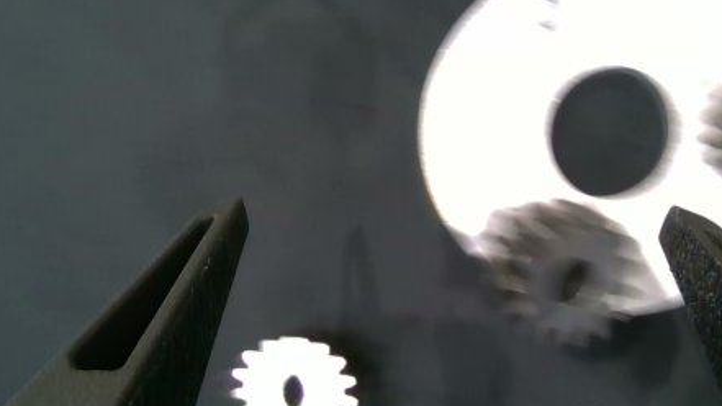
(1) Checking: how far is the disc at (493,89) from pixel (202,274)?
[a] 0.145 m
[b] 0.243 m
Solution: a
(2) how far apart pixel (249,189) and pixel (230,172)
Use m.
Solution: 0.011 m
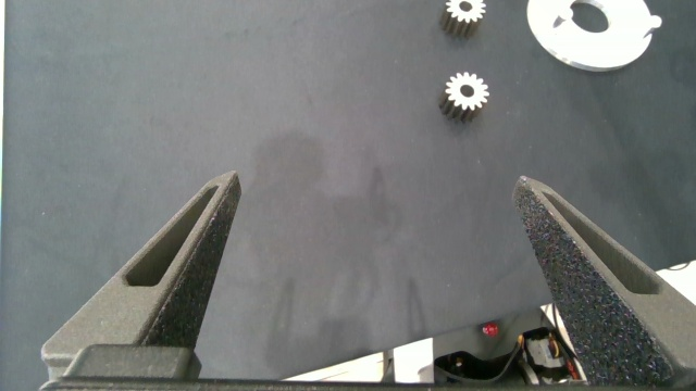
(3) Checking: how far is the disc at (593,30) from pixel (599,65)?
[a] 0.093 m
[b] 0.053 m
Solution: b
(4) how far apart pixel (345,82) and pixel (322,25)
[a] 0.076 m
[b] 0.118 m
[c] 0.049 m
Solution: a
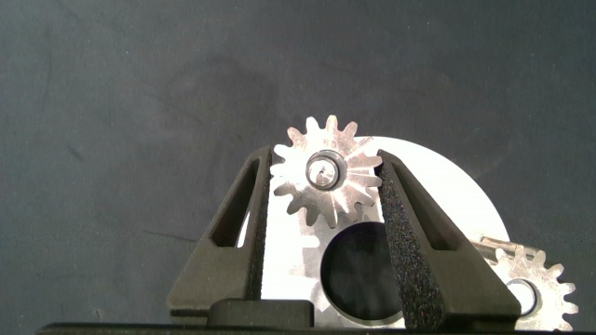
(5) Checking: how far is the white carrier disc at (448,196) from pixel (45,55)?
[a] 0.527 m
[b] 0.249 m
[c] 1.115 m
Solution: b
(6) how far apart pixel (112,43) and the silvery planetary gear at (307,200)
[a] 0.165 m
[b] 0.087 m
[c] 0.312 m
[d] 0.590 m
Solution: a
